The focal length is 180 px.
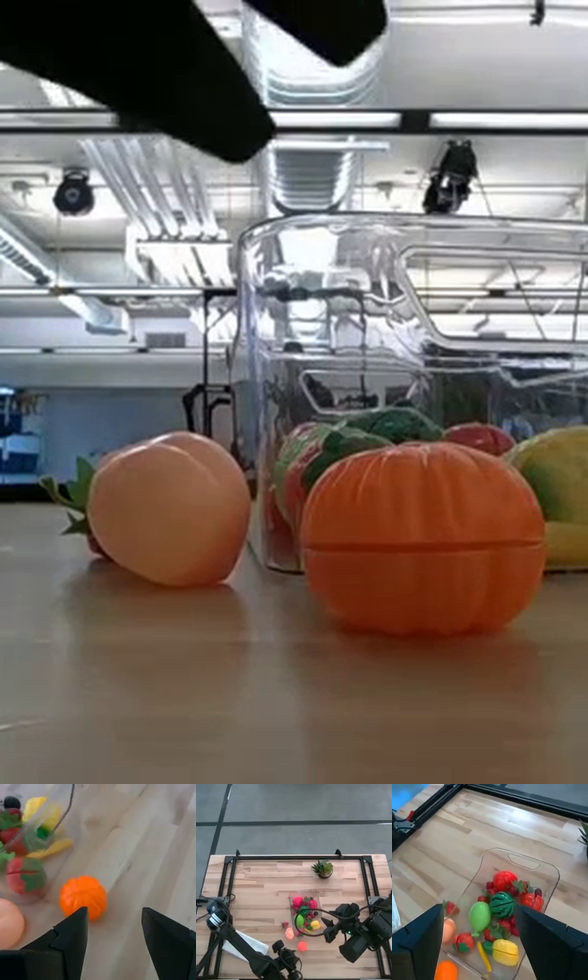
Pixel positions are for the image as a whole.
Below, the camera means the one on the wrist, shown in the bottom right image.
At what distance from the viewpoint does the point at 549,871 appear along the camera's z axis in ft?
1.621

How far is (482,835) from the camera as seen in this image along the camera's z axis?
0.595 meters

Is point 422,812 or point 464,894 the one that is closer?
point 464,894

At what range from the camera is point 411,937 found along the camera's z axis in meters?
0.061

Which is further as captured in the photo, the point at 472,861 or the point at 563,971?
the point at 472,861

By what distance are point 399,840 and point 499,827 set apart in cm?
36.7

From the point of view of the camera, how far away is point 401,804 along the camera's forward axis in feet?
2.487

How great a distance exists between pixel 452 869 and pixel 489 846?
0.138m

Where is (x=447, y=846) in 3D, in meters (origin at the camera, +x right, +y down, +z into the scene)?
(-0.144, -0.121, 0.590)

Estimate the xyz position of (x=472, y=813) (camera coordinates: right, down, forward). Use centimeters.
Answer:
(-6.7, -25.6, 66.0)

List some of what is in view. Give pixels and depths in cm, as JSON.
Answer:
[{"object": "striped green melon", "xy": [501, 903], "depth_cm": 39.9}, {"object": "lime-green fruit", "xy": [479, 915], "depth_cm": 40.3}]

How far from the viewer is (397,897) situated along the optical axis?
50.9cm

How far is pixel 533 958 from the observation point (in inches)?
3.49

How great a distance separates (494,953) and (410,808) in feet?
2.263

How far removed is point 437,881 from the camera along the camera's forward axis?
521 millimetres

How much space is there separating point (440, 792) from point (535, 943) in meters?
0.800

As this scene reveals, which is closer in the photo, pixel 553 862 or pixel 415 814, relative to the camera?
pixel 553 862

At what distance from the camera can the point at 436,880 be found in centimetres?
52.2
